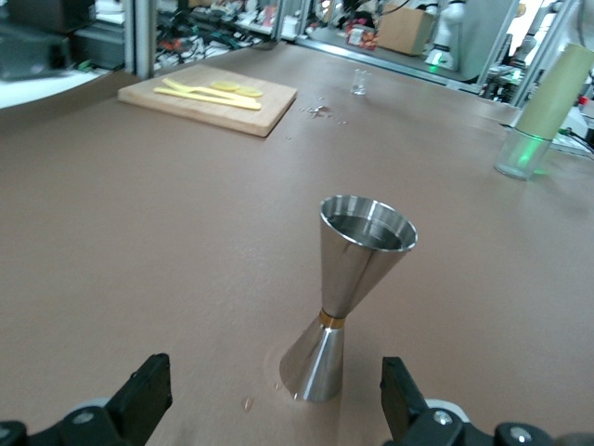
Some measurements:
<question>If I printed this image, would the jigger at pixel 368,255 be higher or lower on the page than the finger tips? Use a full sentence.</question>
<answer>The jigger at pixel 368,255 is higher in the image.</answer>
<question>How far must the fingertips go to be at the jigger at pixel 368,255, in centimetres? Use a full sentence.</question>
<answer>The jigger at pixel 368,255 is located 6.5 cm from the end effector's fingertips.</answer>
